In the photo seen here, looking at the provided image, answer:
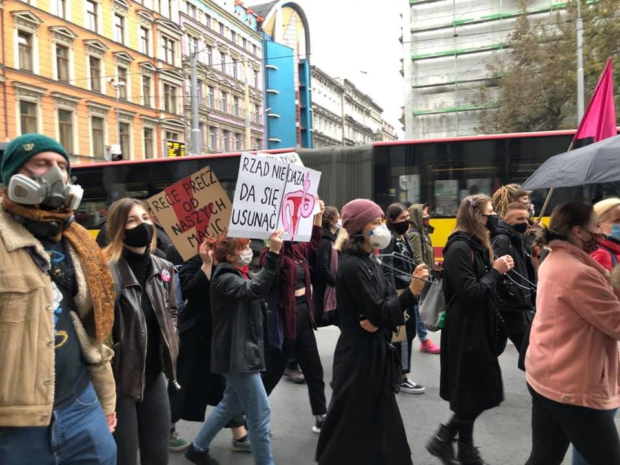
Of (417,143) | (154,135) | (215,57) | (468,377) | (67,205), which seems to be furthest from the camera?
(215,57)

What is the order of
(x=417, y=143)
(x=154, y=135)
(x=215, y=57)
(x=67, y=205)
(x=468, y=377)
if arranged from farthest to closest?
(x=215, y=57) → (x=154, y=135) → (x=417, y=143) → (x=468, y=377) → (x=67, y=205)

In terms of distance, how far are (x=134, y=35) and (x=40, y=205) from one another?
36.4m

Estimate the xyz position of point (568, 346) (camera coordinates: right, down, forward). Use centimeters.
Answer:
(124, 55, 271)

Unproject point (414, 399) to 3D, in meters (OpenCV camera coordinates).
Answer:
(0.96, 1.53, 5.17)

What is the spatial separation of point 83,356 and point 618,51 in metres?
20.1

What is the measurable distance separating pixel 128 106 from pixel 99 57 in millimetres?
3281

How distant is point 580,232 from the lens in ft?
9.49

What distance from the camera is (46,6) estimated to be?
28.8 m

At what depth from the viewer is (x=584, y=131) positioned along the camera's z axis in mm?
5129

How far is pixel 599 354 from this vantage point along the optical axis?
2.69 meters

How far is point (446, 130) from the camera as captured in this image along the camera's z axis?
36.0 m

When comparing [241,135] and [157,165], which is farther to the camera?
[241,135]

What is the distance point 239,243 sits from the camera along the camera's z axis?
3.77m

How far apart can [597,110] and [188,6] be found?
4153 cm

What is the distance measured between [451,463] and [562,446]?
3.12ft

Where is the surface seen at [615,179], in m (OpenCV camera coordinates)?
(1.74, -0.30, 3.22)

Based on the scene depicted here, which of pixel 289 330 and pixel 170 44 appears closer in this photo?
pixel 289 330

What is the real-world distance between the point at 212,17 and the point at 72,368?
1837 inches

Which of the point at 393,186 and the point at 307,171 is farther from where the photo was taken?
the point at 393,186

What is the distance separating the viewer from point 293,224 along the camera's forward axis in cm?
410

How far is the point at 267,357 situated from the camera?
4.24 m

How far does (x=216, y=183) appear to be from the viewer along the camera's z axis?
4.26 meters
